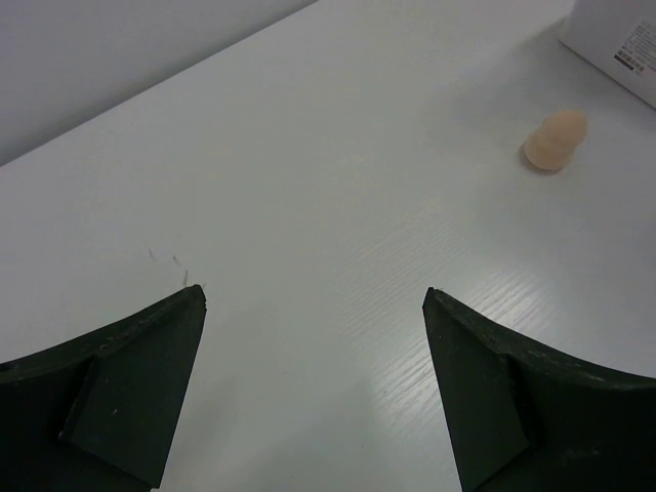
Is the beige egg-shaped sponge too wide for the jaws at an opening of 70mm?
No.

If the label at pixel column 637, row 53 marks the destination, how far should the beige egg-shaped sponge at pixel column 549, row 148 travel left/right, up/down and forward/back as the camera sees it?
98mm right; 94mm up; 33mm forward.

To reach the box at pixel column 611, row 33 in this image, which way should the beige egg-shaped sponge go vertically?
Up.

